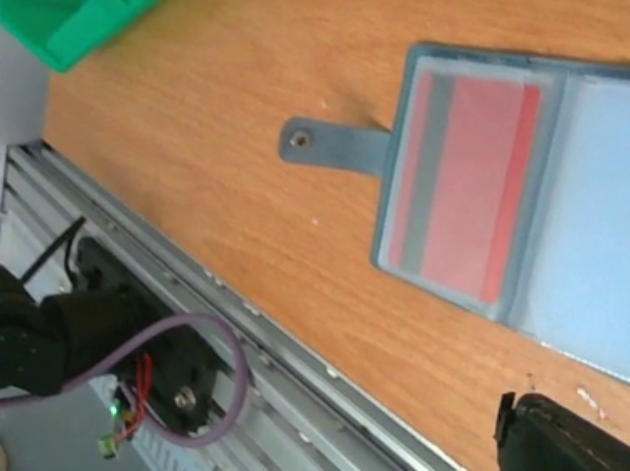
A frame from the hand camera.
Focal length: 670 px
Edge to edge, how wide is the small strap? No need to be exact. I'd say 2 cm.
The small strap and the card holder near x=588, y=206: which one is nearer to the camera? Should be the card holder.
Roughly how long would you say the small strap is? No need to be exact. My estimate is 5 cm.
